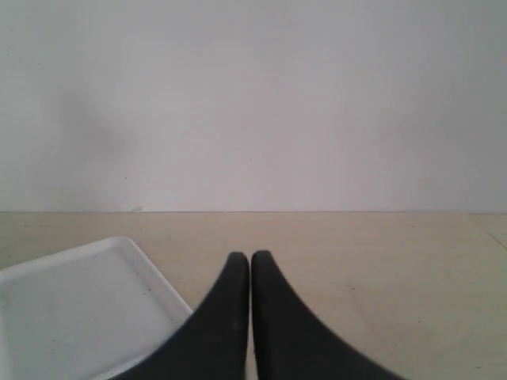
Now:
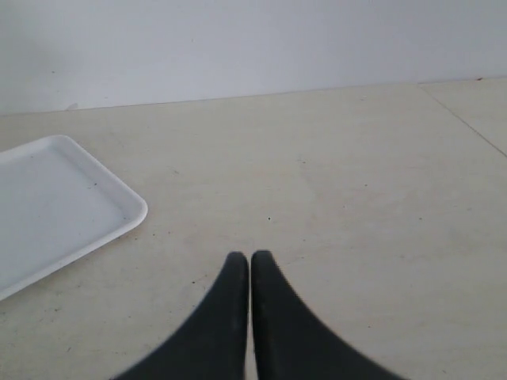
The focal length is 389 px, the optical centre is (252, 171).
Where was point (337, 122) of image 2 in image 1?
[387, 247]
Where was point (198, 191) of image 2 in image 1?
hidden
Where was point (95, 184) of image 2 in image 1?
[149, 289]
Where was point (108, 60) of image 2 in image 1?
[175, 171]
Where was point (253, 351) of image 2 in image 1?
on the gripper
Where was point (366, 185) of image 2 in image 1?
[419, 322]
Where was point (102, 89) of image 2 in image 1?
[165, 196]
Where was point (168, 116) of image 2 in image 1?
[221, 226]
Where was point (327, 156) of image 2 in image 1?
[377, 284]
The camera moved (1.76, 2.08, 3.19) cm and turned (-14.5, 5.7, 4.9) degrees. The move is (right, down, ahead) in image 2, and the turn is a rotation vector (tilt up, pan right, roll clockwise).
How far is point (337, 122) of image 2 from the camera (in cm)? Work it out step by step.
Match in image 1: (387, 247)
Lens distortion: small
With the camera's turn undone = (387, 247) rotated by (14.5, -5.7, -4.9) degrees = (345, 137)
Disparity in y = 137 - 122 = 15 px
Pixels from centre = 137 - 171 = -34 px
Depth = (focal length * move down - pixels from centre * move ahead) / disparity = (389 * 2.08 - (-34) * 3.19) / 15 = (809.12 - (-108.46)) / 15 = 917.58 / 15 = 61.2 cm
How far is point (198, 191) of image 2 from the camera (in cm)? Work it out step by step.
Match in image 1: hidden, so can't triangulate
Depth: about 46.1 cm
